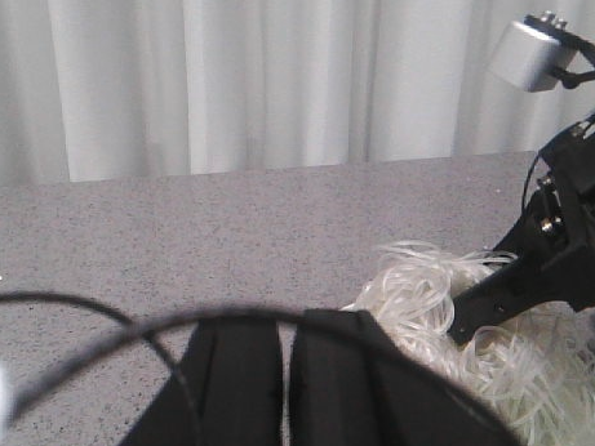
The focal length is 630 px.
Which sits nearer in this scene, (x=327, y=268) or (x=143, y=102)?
(x=327, y=268)

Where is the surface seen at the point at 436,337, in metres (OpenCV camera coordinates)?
(0.067, 0.055, 0.310)

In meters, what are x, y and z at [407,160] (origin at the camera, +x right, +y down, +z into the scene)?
(0.125, -0.072, 0.723)

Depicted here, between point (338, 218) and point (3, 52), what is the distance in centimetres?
37.3

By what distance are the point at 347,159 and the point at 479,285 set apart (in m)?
0.444

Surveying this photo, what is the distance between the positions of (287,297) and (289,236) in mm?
93

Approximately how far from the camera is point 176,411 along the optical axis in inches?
3.10

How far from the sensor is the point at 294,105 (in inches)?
27.35

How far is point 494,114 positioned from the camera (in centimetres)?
74.7

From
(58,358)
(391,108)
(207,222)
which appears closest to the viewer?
(58,358)

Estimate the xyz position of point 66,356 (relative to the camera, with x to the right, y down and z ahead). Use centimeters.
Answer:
(-15.5, 9.0, 42.7)

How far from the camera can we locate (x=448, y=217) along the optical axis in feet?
1.985

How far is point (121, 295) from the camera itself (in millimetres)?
488

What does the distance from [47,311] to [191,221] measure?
0.166 metres

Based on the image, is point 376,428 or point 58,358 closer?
point 376,428

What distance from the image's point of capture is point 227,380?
88 millimetres

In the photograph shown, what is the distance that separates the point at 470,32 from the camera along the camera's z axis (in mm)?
679

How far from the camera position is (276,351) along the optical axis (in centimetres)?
9.8

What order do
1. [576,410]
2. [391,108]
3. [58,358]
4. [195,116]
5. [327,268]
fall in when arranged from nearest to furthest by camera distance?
[576,410]
[58,358]
[327,268]
[195,116]
[391,108]

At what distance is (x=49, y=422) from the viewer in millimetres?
375

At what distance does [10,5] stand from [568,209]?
22.00 inches

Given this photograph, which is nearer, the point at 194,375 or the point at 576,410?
the point at 194,375

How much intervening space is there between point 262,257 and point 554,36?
0.330 meters
